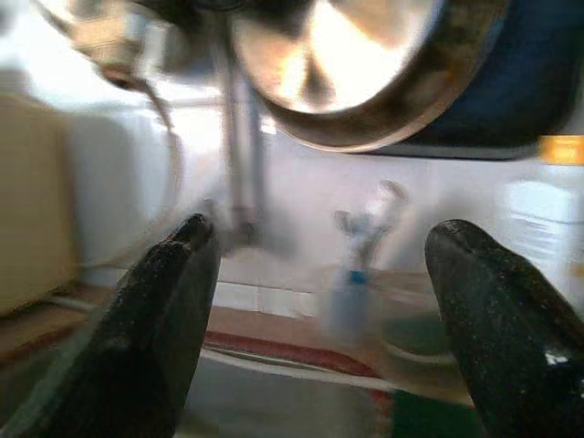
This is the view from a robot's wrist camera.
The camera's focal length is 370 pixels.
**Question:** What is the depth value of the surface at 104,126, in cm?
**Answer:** It's roughly 52.8 cm from the lens.

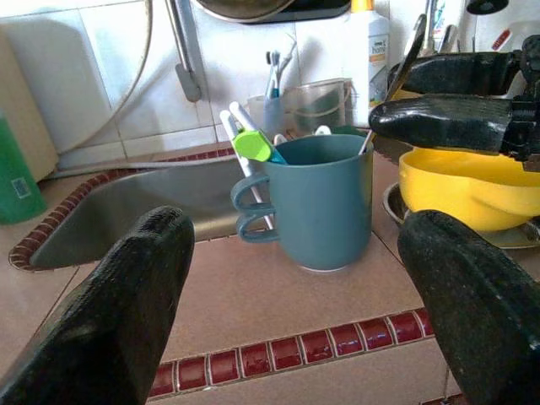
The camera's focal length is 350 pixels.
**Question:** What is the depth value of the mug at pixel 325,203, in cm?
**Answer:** It's roughly 24.0 cm from the lens.

